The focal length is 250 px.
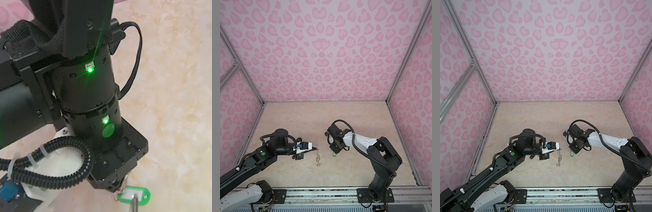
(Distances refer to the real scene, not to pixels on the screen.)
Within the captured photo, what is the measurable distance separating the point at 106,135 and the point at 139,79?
0.799 ft

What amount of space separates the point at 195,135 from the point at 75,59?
9.70 inches

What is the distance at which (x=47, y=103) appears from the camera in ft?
0.65

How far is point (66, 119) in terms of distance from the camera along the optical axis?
0.793ft

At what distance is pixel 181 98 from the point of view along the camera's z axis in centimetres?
41.0

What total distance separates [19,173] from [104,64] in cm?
11.4

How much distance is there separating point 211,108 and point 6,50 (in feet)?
1.02

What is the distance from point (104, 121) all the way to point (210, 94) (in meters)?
0.23

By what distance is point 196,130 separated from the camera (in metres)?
0.37

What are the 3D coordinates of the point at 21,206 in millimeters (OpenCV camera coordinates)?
(-76, 86, 243)

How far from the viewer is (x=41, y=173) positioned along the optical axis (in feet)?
0.76

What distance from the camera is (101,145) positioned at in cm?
25.2

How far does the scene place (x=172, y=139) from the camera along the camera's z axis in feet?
1.23

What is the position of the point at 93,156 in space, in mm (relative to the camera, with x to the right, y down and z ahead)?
(-10, 43, 234)

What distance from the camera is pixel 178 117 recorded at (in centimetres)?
39.2

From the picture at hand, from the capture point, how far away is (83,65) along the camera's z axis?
0.628 feet

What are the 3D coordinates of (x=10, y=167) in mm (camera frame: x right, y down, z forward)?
(-81, 49, 227)
